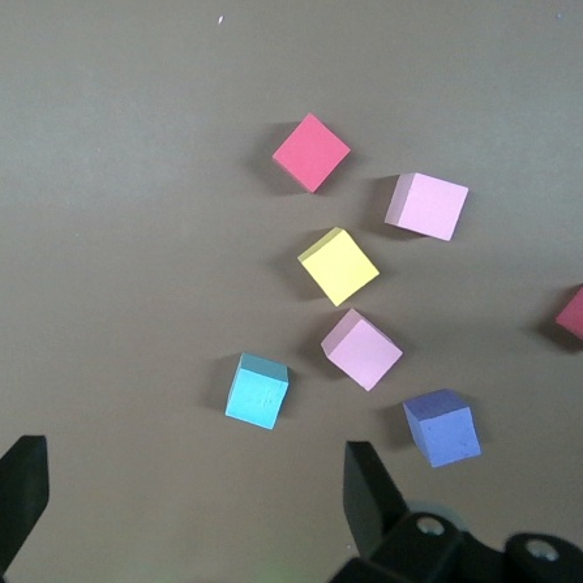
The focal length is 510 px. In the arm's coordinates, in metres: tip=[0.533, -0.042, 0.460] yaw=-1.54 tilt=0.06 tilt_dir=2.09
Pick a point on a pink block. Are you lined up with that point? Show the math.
Pink block: at (356, 347)
Spot straight below the gripper: (240, 281)
Error right in the picture: about 0.132 m
Error up in the picture: about -0.069 m
Picture right, in the arm's axes = (cos(yaw), sin(yaw)) = (cos(-1.54), sin(-1.54)) = (0.031, -1.000)
Picture up, in the arm's axes = (-sin(yaw), cos(yaw)) = (1.000, 0.031)
Move = error right * picture right + error up * picture up = 0.132 * (0.031, -1.000) + (-0.069) * (1.000, 0.031) = (-0.065, -0.134) m
Goal = tip + move = (0.533, -0.042) + (-0.065, -0.134) = (0.468, -0.176) m
Length of the move = sqrt((-0.065)^2 + (-0.134)^2) = 0.149 m
Lined up (within 0.02 m)? 0.149 >= 0.02, so no
